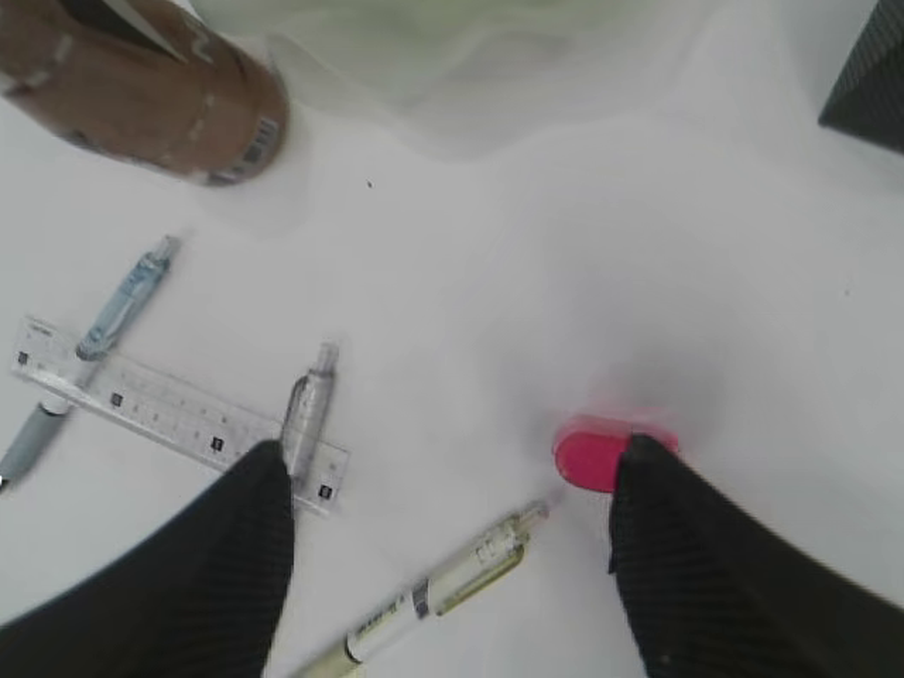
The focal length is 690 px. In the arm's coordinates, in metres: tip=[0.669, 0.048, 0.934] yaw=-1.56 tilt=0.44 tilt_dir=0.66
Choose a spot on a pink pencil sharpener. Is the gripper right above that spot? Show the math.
Pink pencil sharpener: at (592, 456)
Where the gripper would land: (547, 346)
Gap right in the picture ≈ 0.019 m
Gap up in the picture ≈ -0.030 m
Picture right, in the arm's axes = (cos(yaw), sin(yaw)) = (cos(-1.56), sin(-1.56)) = (0.011, -1.000)
Picture up, in the arm's axes = (-sin(yaw), cos(yaw)) = (1.000, 0.011)
Move = gap right × picture right + gap up × picture up = 0.019 × (0.011, -1.000) + (-0.030) × (1.000, 0.011) = (-0.030, -0.019) m
New position = tip + move = (0.669, 0.048) + (-0.030, -0.019) = (0.639, 0.029) m
Distance to move = √((-0.030)² + (-0.019)²) = 0.036 m
Lined up (within 0.02 m)? 0.036 ≥ 0.02, so no
